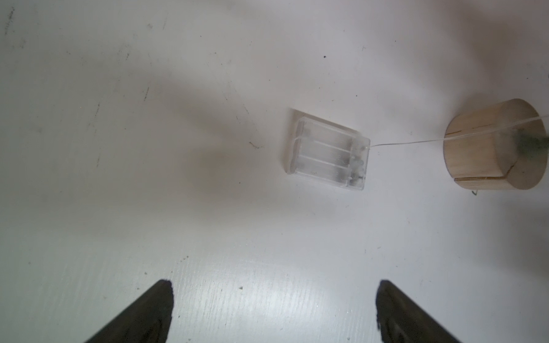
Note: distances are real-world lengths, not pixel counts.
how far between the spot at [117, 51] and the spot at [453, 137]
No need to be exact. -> 0.35 m
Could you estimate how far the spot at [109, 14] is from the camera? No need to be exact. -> 0.17 m
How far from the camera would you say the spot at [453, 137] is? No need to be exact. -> 0.24 m
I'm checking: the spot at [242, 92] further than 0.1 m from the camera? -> yes
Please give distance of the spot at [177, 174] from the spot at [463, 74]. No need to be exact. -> 0.37 m
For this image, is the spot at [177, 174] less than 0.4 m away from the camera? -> yes
